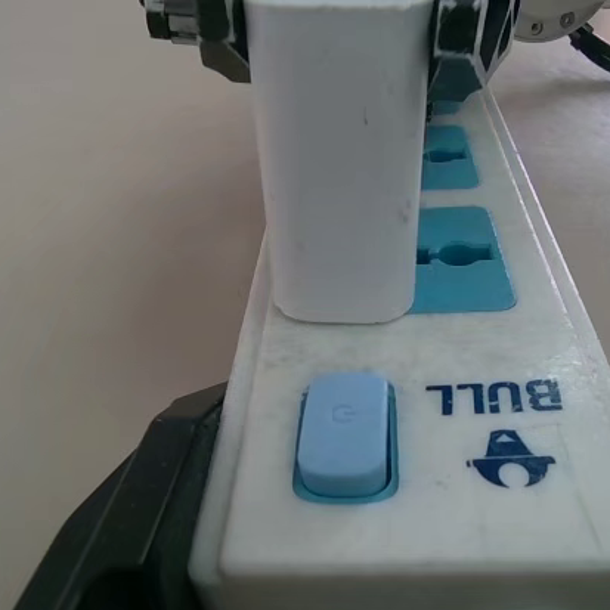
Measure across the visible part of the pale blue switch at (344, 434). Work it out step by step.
Actual span ≈ 1.1 cm
Edges: (300, 434), (387, 434)
Apparent span = 387 - 300 = 87 px
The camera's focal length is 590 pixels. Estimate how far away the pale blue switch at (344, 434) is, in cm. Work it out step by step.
Distance = focal length · actual span / apparent span = 590 · 1.1 / 87 = 7.5 cm
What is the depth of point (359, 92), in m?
0.071
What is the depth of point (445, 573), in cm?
6.3
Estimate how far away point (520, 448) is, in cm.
7.2
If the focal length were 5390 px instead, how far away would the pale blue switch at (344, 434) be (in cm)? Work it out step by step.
Distance = focal length · actual span / apparent span = 5390 · 1.1 / 87 = 68.1 cm
